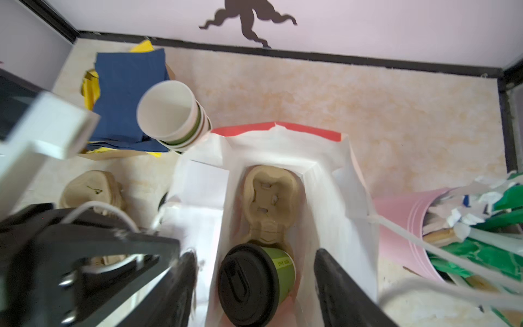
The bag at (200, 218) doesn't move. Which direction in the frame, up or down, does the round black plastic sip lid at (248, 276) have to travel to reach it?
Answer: Up
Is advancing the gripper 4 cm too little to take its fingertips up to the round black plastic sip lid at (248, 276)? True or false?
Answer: True
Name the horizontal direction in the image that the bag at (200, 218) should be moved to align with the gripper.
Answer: Right
